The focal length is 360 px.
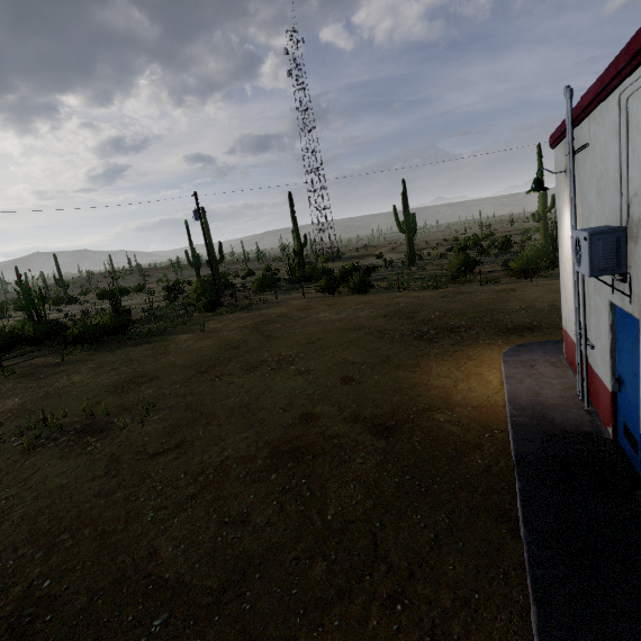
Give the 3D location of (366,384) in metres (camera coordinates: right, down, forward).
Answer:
(1.15, 1.58, 9.07)

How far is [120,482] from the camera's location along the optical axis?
6663mm

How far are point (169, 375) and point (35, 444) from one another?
4292mm

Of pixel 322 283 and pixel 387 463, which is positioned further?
pixel 322 283

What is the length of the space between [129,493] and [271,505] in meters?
2.70

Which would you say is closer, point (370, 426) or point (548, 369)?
point (370, 426)

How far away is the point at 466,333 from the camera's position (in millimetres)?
11627

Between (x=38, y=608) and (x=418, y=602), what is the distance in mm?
4355

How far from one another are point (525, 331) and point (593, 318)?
214 inches

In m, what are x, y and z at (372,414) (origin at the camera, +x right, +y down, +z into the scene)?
(1.09, 1.93, 7.49)

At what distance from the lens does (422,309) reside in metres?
16.0

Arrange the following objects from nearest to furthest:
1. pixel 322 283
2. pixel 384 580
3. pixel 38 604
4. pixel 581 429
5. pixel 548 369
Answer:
1. pixel 384 580
2. pixel 38 604
3. pixel 581 429
4. pixel 548 369
5. pixel 322 283

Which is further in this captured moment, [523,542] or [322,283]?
[322,283]

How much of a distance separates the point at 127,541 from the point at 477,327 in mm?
10785

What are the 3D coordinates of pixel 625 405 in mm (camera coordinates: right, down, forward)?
(4211, 1167, 4890)

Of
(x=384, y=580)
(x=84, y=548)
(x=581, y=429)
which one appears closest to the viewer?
(x=384, y=580)

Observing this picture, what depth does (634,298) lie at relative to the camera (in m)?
4.04

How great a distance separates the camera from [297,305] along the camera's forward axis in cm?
2431

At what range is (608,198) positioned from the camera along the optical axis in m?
4.56

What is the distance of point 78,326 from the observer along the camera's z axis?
20184 mm

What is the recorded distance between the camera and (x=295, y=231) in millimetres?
37290

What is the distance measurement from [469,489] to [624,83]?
207 inches

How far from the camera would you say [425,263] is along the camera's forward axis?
40.5 m
